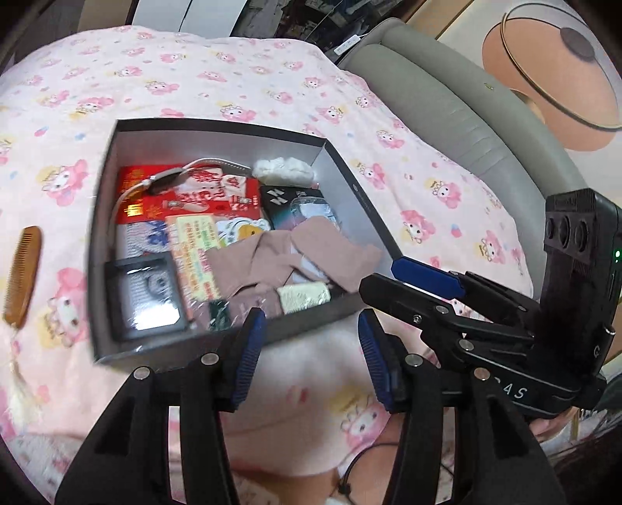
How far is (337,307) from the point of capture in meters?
0.21

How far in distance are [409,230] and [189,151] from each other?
421 millimetres

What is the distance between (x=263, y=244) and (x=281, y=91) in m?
0.56

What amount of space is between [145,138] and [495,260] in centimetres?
65.7

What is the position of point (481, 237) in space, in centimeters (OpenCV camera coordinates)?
(39.2, -3.7, 43.8)

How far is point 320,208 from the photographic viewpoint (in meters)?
0.32

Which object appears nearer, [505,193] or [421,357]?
[421,357]

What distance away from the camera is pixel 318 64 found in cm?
72.2

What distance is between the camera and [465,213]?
0.47 meters

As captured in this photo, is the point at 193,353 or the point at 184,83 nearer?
the point at 193,353

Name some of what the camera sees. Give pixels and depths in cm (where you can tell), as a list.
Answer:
- white-strapped watch (167,180): 23.5 cm
- grey padded headboard (446,101): 69.8 cm
- brown comb (23,272)
- black box (350,182): 30.9 cm
- beige cloth (287,256): 24.3 cm

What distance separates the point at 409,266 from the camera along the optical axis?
167 mm

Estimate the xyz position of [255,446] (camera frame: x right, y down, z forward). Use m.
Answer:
(-0.050, 0.181, 0.166)

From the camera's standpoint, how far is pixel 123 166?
20.8 cm

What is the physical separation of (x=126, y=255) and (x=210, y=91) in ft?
1.50

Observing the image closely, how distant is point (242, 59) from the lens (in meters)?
0.62

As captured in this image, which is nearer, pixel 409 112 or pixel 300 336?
pixel 300 336

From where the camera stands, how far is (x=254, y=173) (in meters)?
0.31
